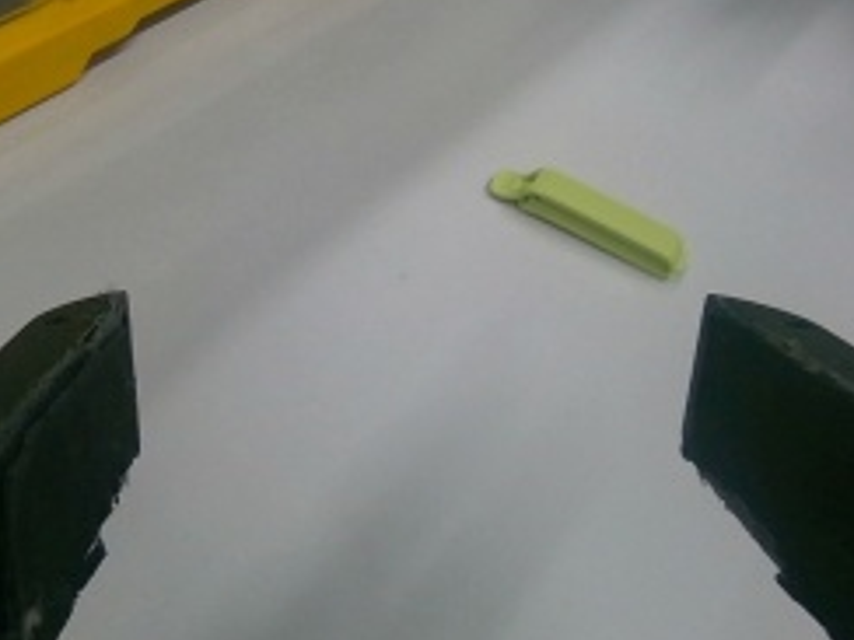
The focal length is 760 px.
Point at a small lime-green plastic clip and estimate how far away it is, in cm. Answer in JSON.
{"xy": [551, 194], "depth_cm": 24.7}
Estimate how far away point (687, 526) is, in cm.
19.5
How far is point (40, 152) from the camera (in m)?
0.253
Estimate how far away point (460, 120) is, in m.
0.281
